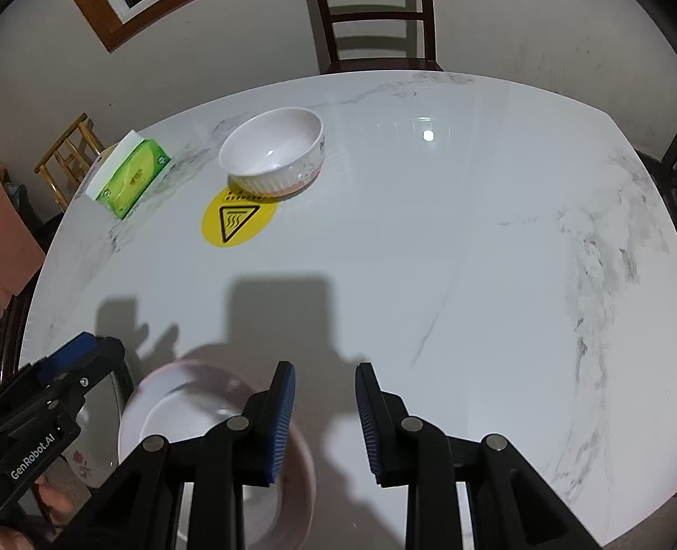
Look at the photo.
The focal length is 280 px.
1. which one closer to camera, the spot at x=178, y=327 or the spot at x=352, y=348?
the spot at x=352, y=348
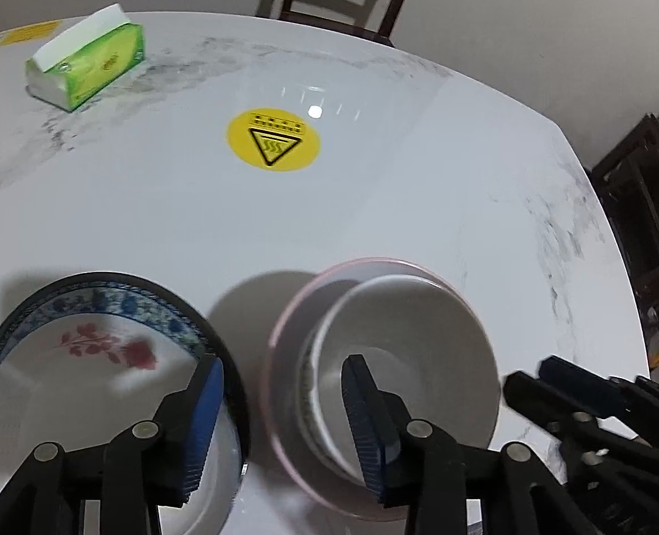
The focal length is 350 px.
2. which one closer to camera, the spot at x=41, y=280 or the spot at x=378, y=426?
the spot at x=378, y=426
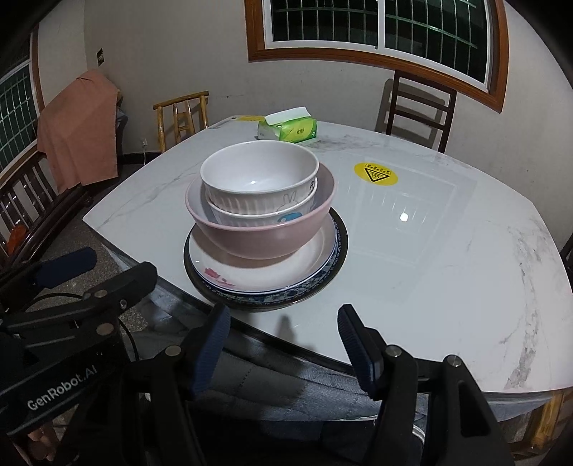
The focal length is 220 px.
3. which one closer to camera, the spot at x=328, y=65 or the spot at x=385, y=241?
the spot at x=385, y=241
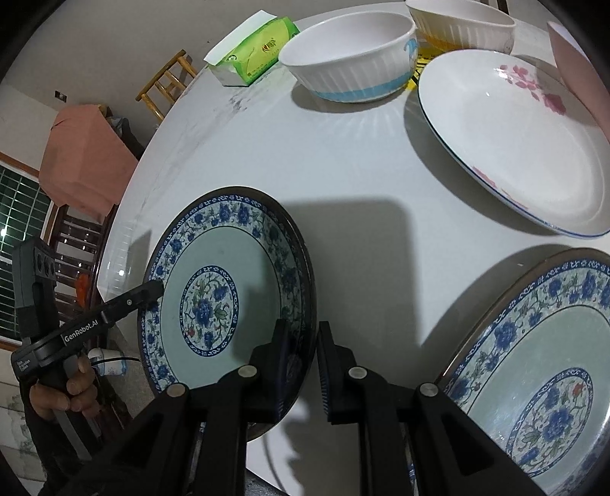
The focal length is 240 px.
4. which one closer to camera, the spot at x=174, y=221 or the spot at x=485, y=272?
the spot at x=485, y=272
